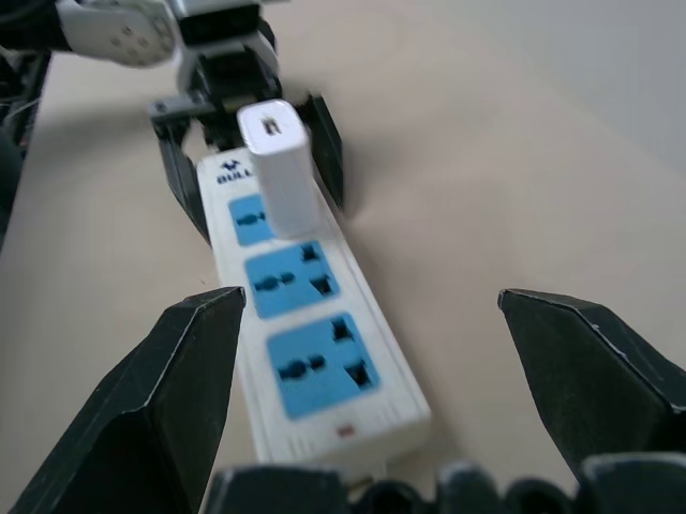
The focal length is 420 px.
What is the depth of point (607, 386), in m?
0.07
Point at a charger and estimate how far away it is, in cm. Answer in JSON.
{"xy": [277, 166], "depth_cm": 16.8}
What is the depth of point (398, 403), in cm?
14.8
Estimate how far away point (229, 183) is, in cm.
22.6
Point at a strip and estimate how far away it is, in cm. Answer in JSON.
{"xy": [312, 369], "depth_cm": 15.7}
